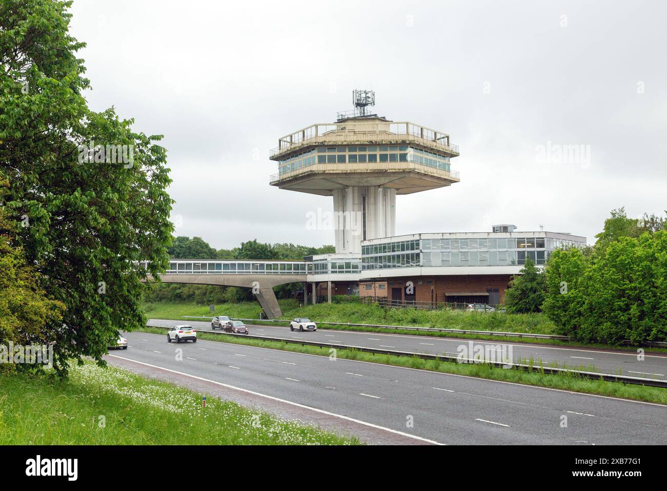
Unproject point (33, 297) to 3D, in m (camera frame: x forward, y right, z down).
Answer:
(14.91, -7.94, 1.37)

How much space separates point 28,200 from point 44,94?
9.84ft

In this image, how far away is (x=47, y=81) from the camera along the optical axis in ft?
52.7

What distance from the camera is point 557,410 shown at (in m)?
17.9

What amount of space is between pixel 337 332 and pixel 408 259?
17.4m

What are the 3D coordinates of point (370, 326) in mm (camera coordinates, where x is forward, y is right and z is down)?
(55906, 3641, 8072)

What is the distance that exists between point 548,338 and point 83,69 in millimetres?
34257

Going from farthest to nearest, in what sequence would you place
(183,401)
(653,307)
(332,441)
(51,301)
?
1. (653,307)
2. (183,401)
3. (51,301)
4. (332,441)

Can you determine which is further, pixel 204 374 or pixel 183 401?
pixel 204 374

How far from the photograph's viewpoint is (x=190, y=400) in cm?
1838

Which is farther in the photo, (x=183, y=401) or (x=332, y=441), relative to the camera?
(x=183, y=401)

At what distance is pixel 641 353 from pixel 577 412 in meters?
17.5

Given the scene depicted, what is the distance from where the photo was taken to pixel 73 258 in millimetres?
17781

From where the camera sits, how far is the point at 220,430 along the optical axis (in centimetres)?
1339

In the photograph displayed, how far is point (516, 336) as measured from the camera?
140 ft

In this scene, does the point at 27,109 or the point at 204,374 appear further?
the point at 204,374

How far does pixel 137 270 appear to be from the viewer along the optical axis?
19031 millimetres

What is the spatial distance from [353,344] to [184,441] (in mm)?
30077

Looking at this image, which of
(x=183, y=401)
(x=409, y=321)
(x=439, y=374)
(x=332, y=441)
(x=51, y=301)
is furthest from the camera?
(x=409, y=321)

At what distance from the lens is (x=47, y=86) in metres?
15.9

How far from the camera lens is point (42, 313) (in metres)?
14.7

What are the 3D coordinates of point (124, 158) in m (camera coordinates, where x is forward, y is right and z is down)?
(17.17, -6.37, -2.65)
